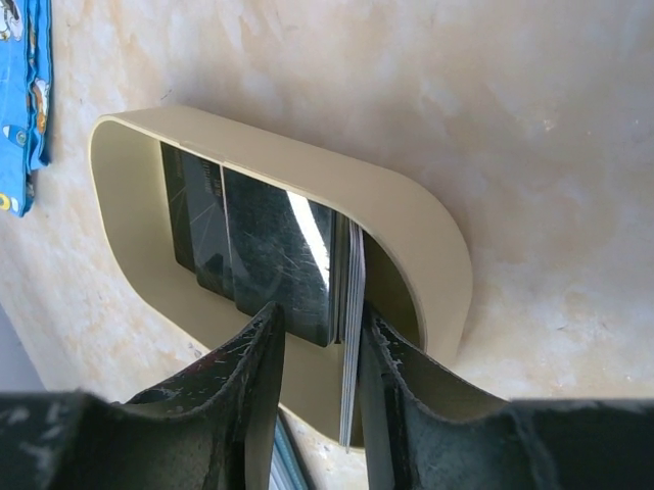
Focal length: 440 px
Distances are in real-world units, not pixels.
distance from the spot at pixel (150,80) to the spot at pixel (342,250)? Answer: 15.2 centimeters.
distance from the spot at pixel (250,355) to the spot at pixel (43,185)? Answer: 40.3 centimeters.
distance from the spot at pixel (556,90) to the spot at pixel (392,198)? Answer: 5.3 centimeters.
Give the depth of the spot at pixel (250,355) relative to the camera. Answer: 9.5 centimeters.
